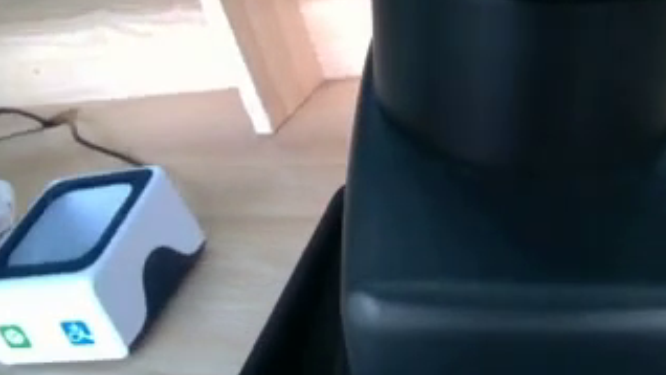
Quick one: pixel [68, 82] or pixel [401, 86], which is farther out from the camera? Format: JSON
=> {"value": "pixel [68, 82]"}
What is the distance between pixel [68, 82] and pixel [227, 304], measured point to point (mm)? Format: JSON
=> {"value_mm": 567}
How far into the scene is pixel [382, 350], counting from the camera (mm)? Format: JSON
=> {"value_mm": 60}
